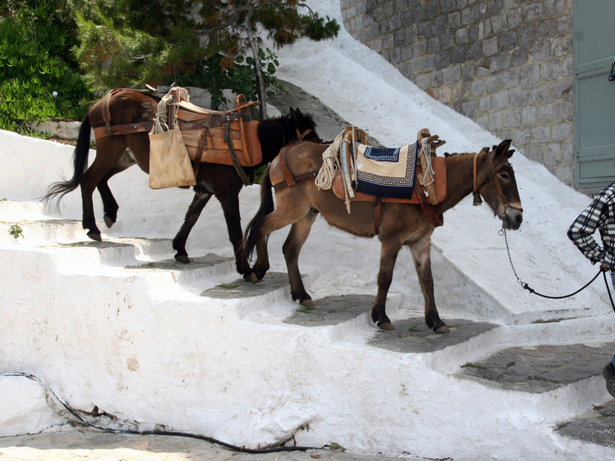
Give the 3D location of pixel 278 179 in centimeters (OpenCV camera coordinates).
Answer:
(-23, -40, 497)

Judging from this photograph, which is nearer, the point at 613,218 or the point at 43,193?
the point at 613,218

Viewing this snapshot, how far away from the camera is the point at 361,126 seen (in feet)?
27.7

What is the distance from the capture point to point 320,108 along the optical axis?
902 centimetres

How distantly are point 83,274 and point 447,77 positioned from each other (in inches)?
232

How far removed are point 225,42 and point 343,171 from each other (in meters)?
3.24

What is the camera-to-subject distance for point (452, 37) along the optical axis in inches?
338

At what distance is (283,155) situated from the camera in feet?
16.3

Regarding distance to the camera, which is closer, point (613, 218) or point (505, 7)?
point (613, 218)

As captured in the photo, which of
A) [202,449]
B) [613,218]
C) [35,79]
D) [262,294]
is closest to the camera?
[613,218]

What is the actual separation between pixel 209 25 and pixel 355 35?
13.3 feet

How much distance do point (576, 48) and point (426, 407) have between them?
4855 millimetres

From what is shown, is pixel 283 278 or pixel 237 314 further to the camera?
pixel 283 278

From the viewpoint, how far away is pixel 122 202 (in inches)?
269

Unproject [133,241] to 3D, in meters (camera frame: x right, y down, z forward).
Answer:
(-1.63, 0.10, 5.94)

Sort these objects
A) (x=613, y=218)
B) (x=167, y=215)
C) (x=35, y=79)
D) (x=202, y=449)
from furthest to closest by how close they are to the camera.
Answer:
1. (x=35, y=79)
2. (x=167, y=215)
3. (x=202, y=449)
4. (x=613, y=218)

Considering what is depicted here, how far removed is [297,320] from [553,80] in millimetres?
4532

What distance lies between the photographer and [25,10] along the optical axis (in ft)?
35.2

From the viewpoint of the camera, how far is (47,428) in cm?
467

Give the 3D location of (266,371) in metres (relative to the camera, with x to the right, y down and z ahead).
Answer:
(-0.27, 0.94, 4.21)

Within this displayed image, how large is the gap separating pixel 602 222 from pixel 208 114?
3.27m

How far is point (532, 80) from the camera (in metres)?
7.36

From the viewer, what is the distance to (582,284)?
5702mm
